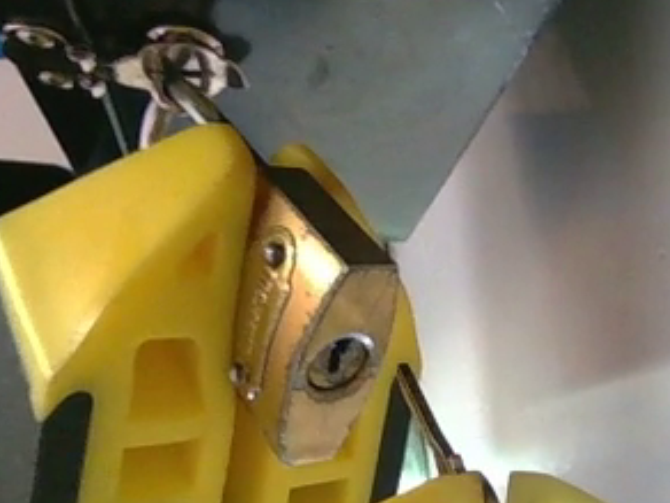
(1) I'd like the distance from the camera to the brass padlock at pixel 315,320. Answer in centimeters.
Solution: 10.9
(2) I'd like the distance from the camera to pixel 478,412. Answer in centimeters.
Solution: 39.4
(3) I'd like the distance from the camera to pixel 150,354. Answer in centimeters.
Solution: 12.1
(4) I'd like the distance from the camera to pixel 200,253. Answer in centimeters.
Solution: 11.8
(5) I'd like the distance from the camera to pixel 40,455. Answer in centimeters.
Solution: 11.4
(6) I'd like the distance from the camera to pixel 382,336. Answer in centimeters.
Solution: 11.5
